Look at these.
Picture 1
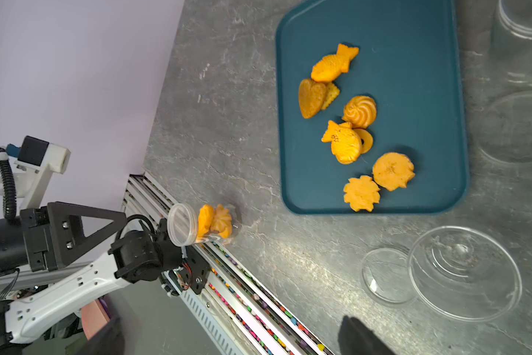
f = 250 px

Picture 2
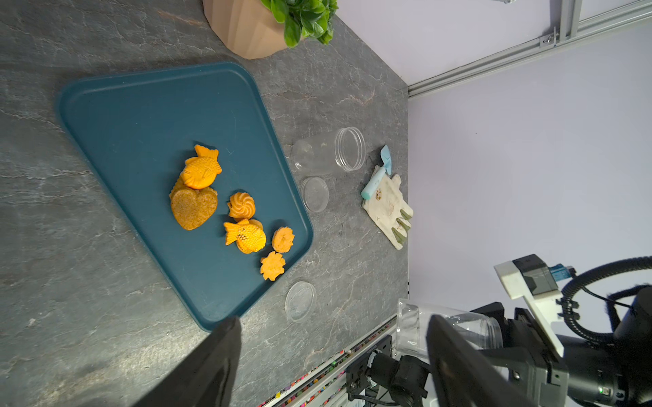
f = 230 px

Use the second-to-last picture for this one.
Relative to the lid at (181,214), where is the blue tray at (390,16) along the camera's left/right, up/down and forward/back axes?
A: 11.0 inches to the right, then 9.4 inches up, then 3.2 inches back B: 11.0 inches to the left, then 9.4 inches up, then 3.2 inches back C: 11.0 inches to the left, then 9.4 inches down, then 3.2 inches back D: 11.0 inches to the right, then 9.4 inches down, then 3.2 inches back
A: 11.0 inches to the right, then 9.4 inches up, then 3.2 inches back
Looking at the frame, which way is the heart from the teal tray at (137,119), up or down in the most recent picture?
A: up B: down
B: down
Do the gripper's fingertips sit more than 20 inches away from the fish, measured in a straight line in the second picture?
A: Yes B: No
B: No
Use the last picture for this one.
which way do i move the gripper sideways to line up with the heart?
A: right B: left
B: left
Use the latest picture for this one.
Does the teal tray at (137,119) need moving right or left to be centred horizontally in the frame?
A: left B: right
B: right
